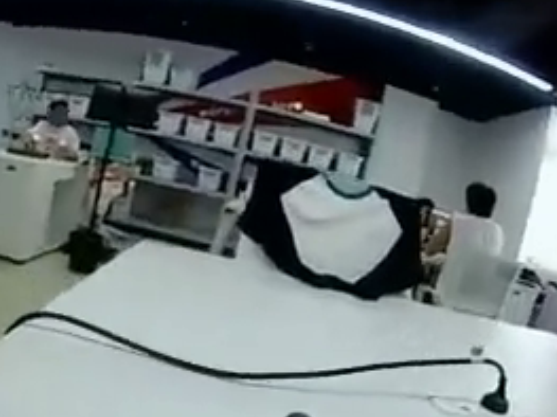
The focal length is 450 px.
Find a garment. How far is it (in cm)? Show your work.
Location: (342, 238)
Edge pixels: (246, 211), (421, 255)
Size in the image = √((421 − 246)² + (255 − 211)²) = 180 px
True size ≈ 45.7 cm
Depth = focal length × true size / size in the image = 450 × 45.7 / 180 = 114.2 cm
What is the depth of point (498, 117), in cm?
473.6
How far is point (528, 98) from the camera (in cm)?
393.5
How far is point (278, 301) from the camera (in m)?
0.74
